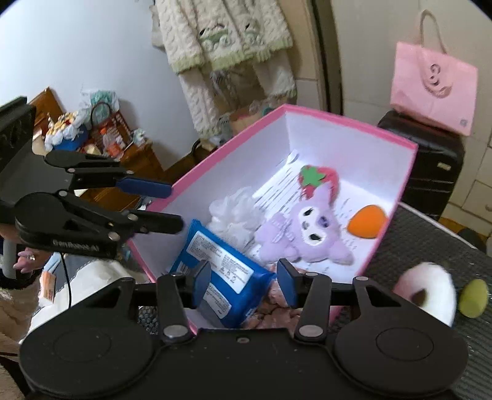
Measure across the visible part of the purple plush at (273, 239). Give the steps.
Physical size ≈ 3.9 cm
Edges: (261, 243), (292, 234)
Size in pixels = √((292 - 261)² + (243 - 234)²) = 32 px
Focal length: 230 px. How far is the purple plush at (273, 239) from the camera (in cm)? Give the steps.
Depth = focal length × physical size / size in pixels = 230 × 3.9 / 32 = 28.0 cm
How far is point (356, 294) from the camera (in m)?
0.074
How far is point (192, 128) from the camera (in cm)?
152.1
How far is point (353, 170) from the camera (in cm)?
29.8
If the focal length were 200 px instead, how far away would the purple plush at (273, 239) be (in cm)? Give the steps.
Depth = focal length × physical size / size in pixels = 200 × 3.9 / 32 = 24.4 cm
